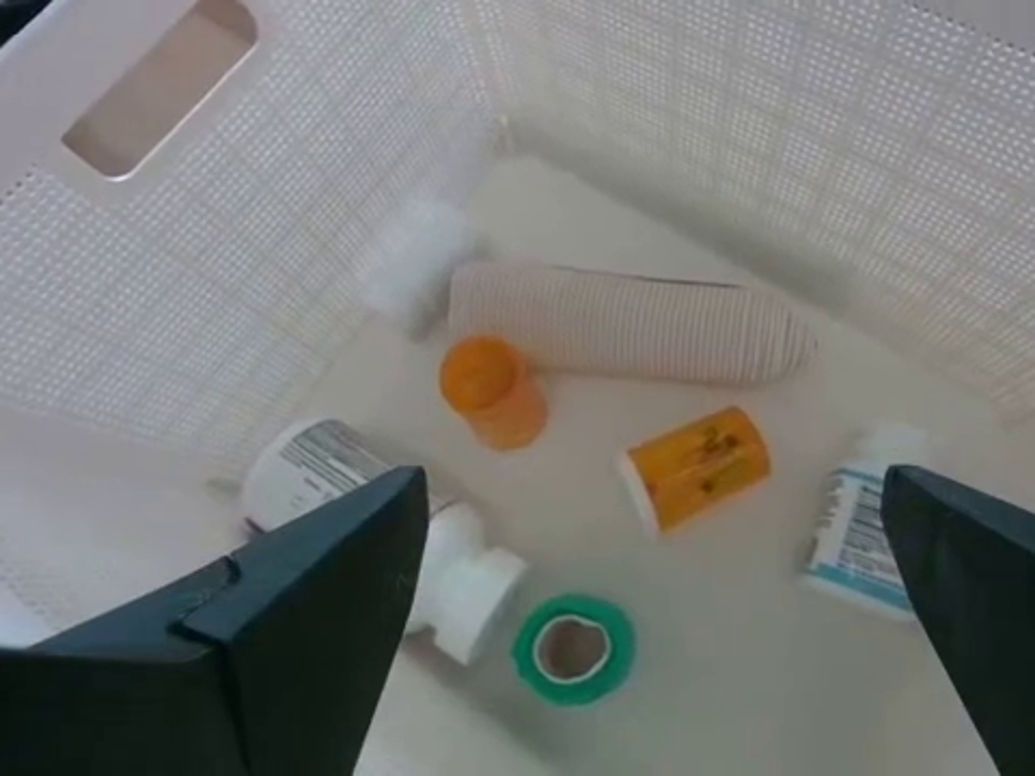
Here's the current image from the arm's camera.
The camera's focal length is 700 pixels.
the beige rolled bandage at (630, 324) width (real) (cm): 5.4
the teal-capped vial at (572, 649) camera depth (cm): 32.1
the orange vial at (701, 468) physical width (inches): 1.6
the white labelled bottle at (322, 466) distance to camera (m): 0.308
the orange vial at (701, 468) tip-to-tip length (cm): 6.3
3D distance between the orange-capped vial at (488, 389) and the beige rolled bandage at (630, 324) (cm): 8.2
